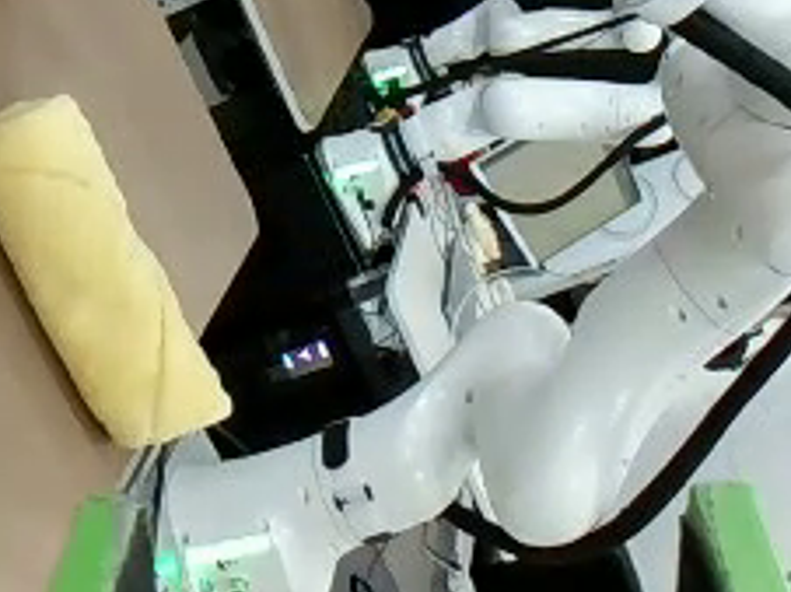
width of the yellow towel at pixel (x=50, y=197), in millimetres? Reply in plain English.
The span of the yellow towel at pixel (x=50, y=197) from edge to edge is 72 mm.

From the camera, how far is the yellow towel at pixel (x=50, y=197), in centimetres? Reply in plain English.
The yellow towel at pixel (x=50, y=197) lies at roughly 70.0 cm from the camera.

